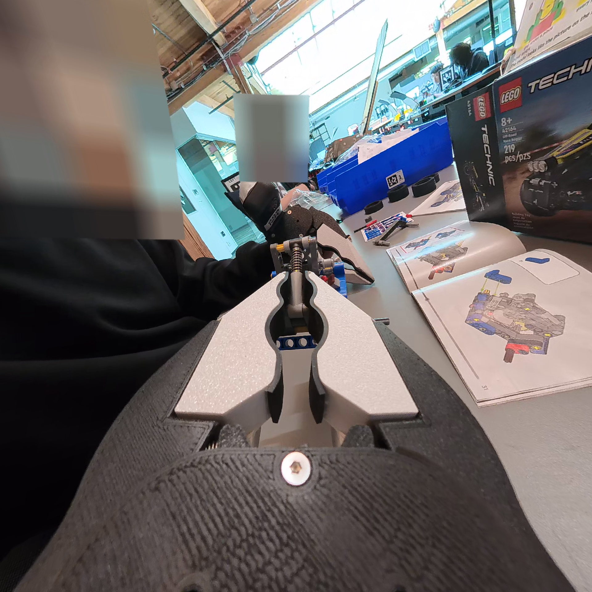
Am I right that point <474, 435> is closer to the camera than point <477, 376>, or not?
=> Yes
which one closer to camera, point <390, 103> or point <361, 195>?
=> The nearer one is point <361, 195>.
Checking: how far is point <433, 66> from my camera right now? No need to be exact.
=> Point <433, 66> sits about 416 centimetres away.
